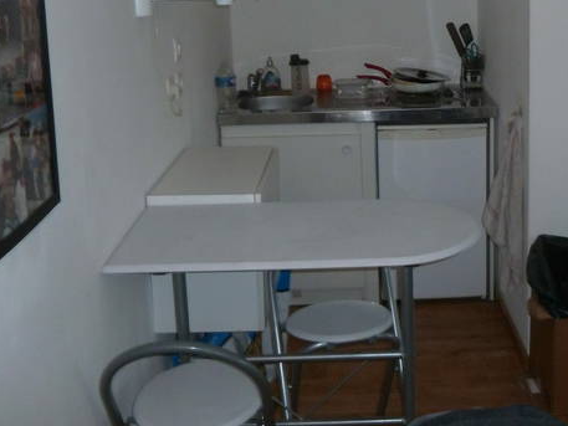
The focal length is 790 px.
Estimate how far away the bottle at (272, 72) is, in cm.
385.4
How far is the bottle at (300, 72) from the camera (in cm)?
394.3
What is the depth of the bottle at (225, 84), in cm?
349.3
